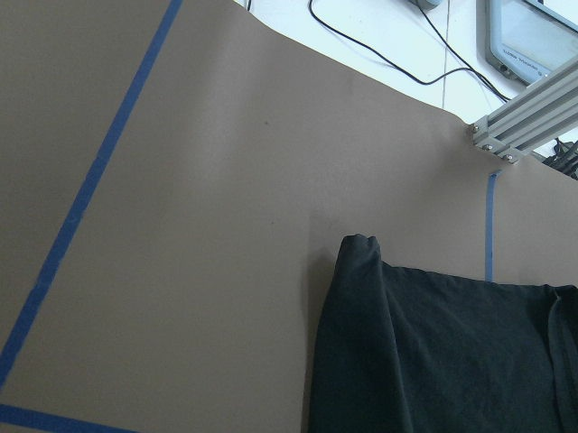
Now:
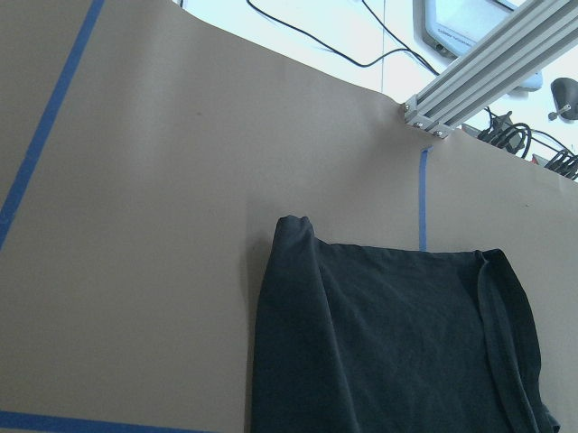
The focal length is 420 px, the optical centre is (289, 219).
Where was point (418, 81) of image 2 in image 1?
[480, 102]
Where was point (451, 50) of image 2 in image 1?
[515, 71]
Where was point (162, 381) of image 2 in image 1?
[218, 400]
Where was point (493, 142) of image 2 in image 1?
[560, 169]
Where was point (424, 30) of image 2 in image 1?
[488, 50]
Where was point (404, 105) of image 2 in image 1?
[472, 126]
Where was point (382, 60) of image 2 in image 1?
[444, 79]
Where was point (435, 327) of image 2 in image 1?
[502, 364]
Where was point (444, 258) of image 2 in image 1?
[512, 290]
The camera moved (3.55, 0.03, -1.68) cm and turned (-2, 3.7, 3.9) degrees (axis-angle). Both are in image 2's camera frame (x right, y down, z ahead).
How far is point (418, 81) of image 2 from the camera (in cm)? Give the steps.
In image 1: (480, 102)
Lens distortion: small
Corrected for the turn = (480, 102) rotated by (2, -3.7, -3.9) degrees = (441, 78)
Parallax in x = 441 - 418 = 23 px
Pixels from centre = 441 - 289 = 152 px
Depth = (focal length · move right - pixels from centre · move ahead) / parallax = (420 · 3.55 - 152 · (-1.68)) / 23 = (1491 - (-255.36)) / 23 = 1746.36 / 23 = 75.9 cm
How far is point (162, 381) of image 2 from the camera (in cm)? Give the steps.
In image 1: (218, 400)
Lens distortion: small
Corrected for the turn = (218, 400) rotated by (2, -3.7, -3.9) degrees = (203, 390)
Parallax in x = 203 - 162 = 41 px
Pixels from centre = 203 - 289 = -86 px
Depth = (focal length · move right - pixels from centre · move ahead) / parallax = (420 · 3.55 - (-86) · (-1.68)) / 41 = (1491 - 144.48) / 41 = 1346.52 / 41 = 32.8 cm
